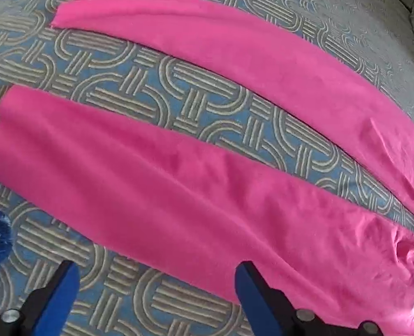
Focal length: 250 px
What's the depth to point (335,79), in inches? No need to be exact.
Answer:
about 11 inches
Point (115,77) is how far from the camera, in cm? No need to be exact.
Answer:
about 21 centimeters
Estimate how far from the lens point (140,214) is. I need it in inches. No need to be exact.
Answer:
about 7 inches
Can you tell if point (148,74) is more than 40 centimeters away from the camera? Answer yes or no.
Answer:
no
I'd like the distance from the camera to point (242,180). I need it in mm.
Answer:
about 200 millimeters
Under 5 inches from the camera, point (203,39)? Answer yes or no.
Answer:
no
